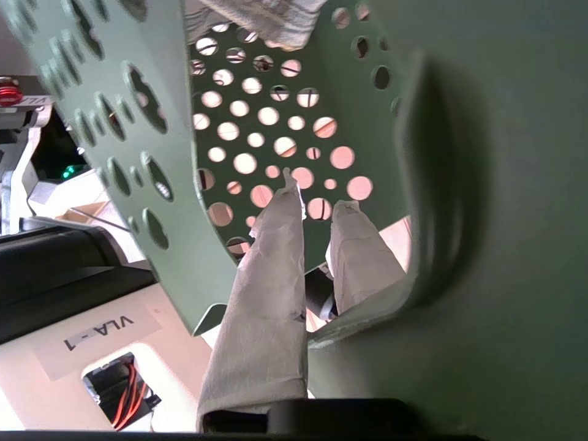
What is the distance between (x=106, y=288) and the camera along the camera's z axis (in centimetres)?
43.1

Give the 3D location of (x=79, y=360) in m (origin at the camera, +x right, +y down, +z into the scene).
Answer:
(-0.209, 0.136, 0.371)

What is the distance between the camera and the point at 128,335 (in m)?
0.41

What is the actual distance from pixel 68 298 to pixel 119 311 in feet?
0.17

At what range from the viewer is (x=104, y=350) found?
1.277ft

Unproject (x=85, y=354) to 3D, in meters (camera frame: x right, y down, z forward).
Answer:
(-0.206, 0.131, 0.377)

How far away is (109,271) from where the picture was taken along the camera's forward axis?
456mm

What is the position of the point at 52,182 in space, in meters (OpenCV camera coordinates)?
(-0.402, -0.064, 0.640)

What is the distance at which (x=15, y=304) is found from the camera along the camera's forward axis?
1.231ft

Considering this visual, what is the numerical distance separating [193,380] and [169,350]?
0.04 metres

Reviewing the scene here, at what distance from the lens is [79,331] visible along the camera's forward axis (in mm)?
386

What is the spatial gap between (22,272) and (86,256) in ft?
0.23

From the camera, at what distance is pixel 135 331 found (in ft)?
1.37

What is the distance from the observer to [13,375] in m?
0.33

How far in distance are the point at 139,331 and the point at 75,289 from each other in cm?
8.3

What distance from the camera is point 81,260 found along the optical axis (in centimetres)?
45.2
